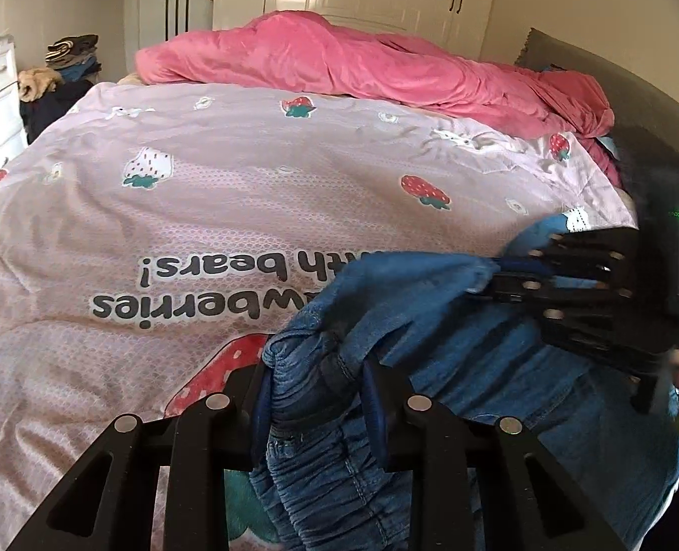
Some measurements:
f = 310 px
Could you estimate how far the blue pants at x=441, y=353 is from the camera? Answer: roughly 16.6 cm
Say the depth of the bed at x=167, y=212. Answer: roughly 22.2 cm
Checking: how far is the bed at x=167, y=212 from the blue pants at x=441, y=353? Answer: roughly 22.9 cm
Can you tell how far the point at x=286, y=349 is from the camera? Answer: roughly 12.2 cm
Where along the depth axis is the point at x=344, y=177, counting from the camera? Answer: roughly 30.9 cm
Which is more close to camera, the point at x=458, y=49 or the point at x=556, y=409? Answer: the point at x=556, y=409
